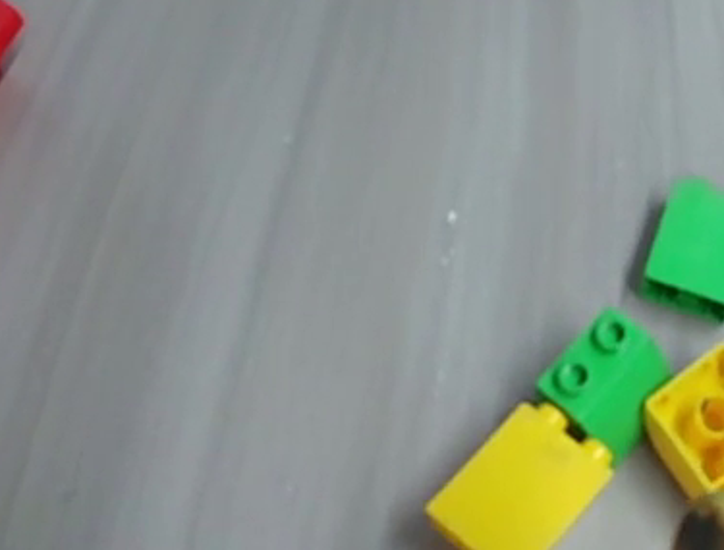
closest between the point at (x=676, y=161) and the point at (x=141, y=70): point at (x=676, y=161)
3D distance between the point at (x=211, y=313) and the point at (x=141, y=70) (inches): 4.9
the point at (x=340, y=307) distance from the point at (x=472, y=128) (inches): 3.2
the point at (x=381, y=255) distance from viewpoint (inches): 10.7
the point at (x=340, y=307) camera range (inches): 10.5
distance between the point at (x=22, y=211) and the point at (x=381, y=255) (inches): 5.9
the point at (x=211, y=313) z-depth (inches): 10.7
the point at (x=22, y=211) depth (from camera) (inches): 12.1
